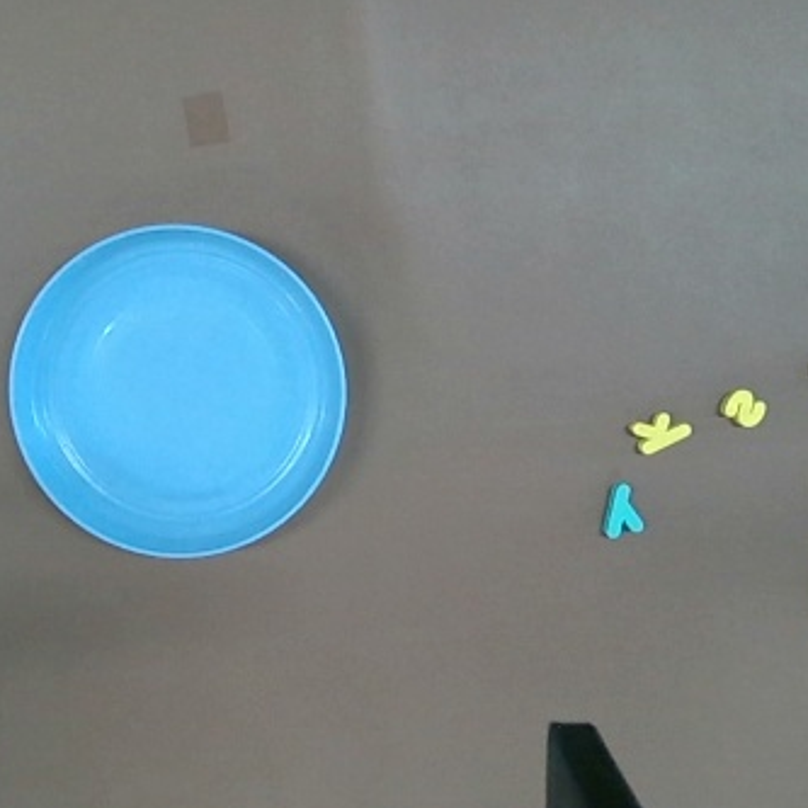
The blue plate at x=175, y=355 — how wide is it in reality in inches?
Around 7.8 inches.
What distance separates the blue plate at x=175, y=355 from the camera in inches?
Around 22.4 inches.
